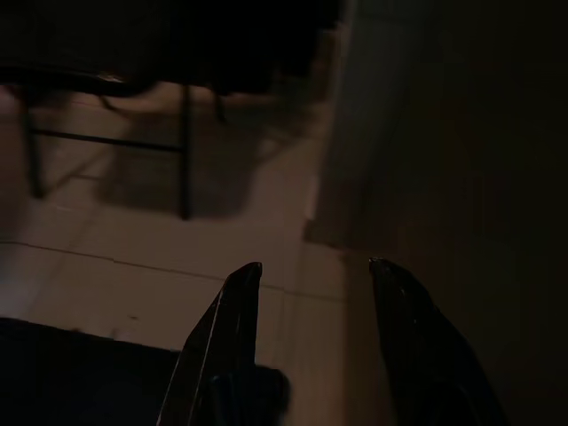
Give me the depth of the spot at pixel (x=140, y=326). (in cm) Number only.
80.7
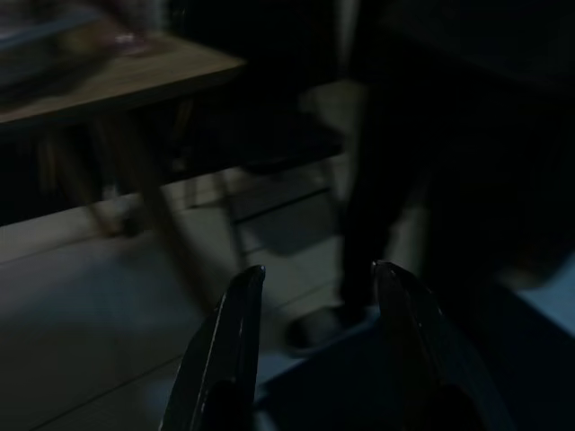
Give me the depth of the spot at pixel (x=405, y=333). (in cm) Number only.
8.2
